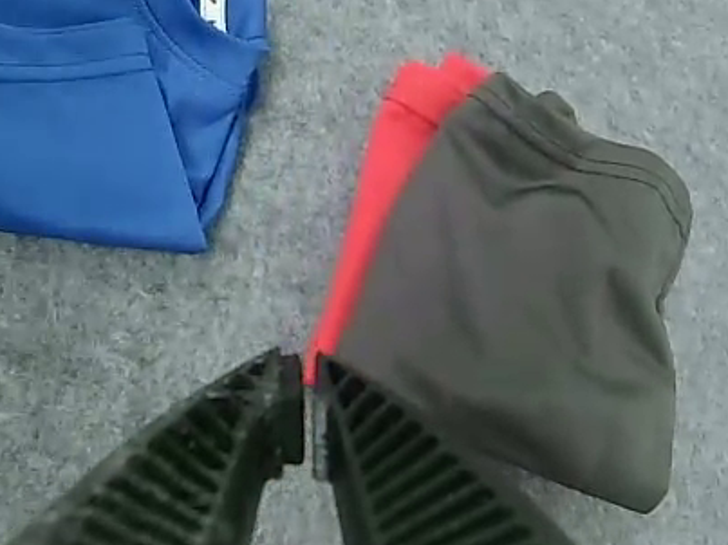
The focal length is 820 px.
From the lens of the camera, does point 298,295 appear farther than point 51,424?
Yes

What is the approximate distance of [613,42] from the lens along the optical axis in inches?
19.65

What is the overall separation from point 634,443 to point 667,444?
0.019 m

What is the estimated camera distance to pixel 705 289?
0.486 m

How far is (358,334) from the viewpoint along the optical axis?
0.338 meters

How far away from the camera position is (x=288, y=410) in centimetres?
12.8

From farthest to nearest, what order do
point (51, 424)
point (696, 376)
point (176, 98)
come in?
point (696, 376), point (176, 98), point (51, 424)

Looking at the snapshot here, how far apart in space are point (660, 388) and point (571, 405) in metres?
0.051

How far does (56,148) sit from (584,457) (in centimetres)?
24.6

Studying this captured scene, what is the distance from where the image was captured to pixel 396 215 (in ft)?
1.187

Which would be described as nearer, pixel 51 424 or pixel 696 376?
pixel 51 424

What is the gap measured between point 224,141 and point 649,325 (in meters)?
0.210

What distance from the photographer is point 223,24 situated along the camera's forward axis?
0.352m

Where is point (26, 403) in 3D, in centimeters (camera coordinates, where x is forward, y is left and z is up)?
(29.5, 12.1, -4.7)

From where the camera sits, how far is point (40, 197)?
303 millimetres

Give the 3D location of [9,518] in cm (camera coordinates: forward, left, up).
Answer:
(28.5, 12.2, -8.5)

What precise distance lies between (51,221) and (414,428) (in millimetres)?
230

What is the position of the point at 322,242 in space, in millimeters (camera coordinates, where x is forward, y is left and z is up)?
(365, 19, 13)

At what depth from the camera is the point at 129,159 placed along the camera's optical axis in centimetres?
32.2

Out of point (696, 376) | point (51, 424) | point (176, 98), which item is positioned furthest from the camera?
point (696, 376)

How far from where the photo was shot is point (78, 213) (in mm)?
308

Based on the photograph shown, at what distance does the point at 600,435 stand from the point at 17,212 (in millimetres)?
251
